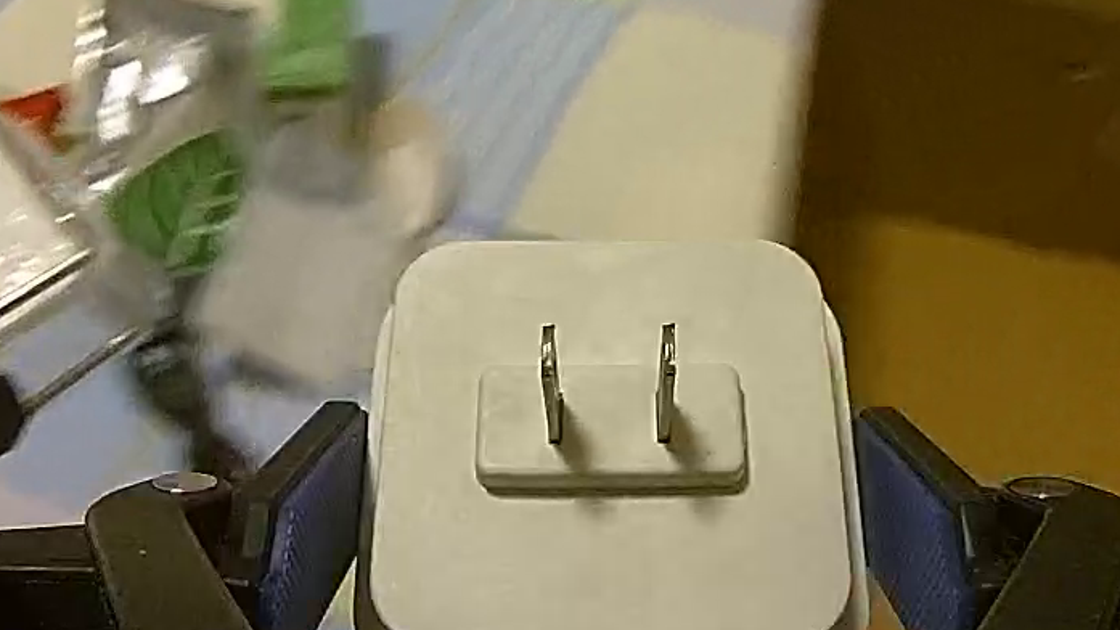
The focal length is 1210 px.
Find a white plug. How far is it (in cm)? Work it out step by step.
Pixel: (611, 471)
Edges: (369, 488), (853, 485)
Size in the image = sqrt((853 - 369)^2 + (488 - 485)^2) = 484 px
Real size: about 5.1 cm
Depth = focal length * real size / size in the image = 1210 * 5.1 / 484 = 12.8 cm
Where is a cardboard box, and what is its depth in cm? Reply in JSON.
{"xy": [1013, 122], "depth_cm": 43.2}
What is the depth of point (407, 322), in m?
0.135
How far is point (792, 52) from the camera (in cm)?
56.5
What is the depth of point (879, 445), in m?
0.121
